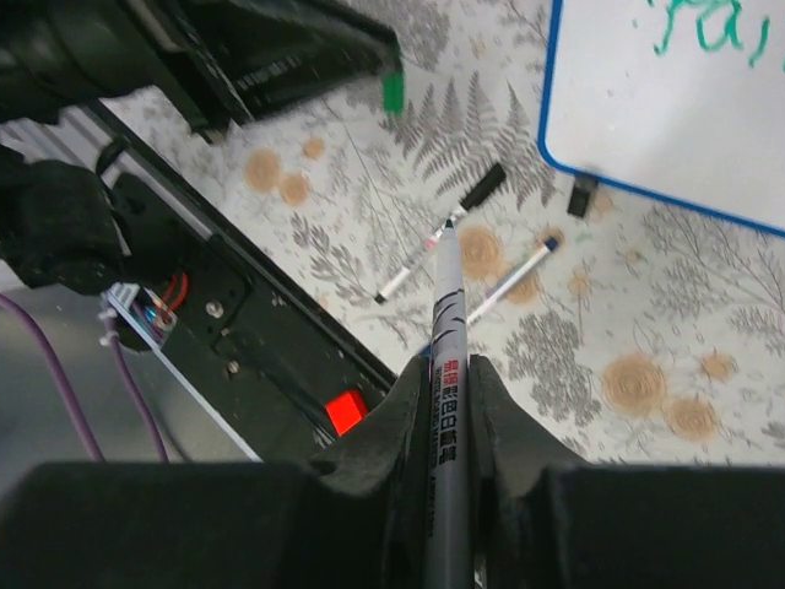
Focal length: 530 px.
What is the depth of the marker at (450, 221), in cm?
40.8
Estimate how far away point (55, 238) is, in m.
0.361
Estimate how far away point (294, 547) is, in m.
0.031
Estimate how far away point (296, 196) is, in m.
0.459
